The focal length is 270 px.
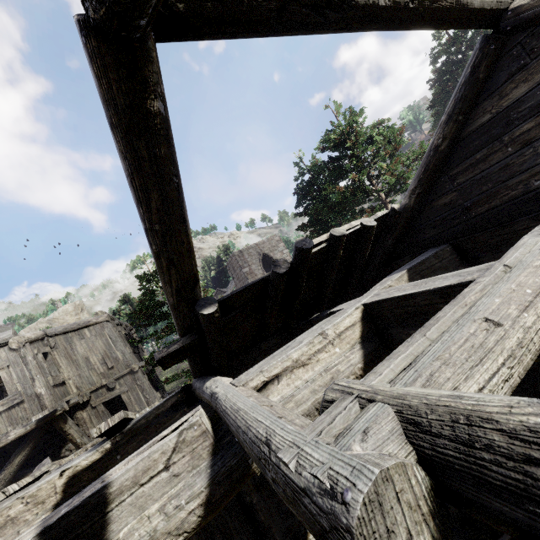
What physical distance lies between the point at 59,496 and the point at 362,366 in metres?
4.75

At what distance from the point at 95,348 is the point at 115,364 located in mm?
1110

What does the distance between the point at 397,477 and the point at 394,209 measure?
5309 millimetres

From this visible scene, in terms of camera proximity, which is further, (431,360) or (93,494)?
(93,494)

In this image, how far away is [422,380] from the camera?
1.30 metres

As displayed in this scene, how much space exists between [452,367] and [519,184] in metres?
4.13

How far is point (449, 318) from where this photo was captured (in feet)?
5.86

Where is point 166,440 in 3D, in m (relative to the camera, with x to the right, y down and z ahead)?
(-0.97, 1.60, 2.52)

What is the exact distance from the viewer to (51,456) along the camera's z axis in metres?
10.1

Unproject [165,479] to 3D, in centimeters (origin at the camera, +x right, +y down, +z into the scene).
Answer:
(-95, 190, 245)

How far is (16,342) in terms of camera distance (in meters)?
9.07

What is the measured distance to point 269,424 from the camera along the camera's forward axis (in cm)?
162

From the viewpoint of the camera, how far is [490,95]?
3.88 metres

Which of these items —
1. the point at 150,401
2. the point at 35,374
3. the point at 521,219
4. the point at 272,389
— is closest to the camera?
the point at 272,389

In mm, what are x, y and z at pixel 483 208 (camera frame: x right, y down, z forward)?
(3472, -993, 4383)

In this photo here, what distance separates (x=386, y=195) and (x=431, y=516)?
12504 millimetres

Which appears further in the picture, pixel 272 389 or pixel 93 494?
pixel 272 389

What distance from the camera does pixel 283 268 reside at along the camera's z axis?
3930 mm

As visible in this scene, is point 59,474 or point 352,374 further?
point 59,474

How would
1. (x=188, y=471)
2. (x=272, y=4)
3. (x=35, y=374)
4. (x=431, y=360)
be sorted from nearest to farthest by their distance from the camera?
1. (x=431, y=360)
2. (x=272, y=4)
3. (x=188, y=471)
4. (x=35, y=374)

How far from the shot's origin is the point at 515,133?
3.79 meters

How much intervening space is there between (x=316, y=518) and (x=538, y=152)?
503 centimetres

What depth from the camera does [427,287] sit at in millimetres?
2826
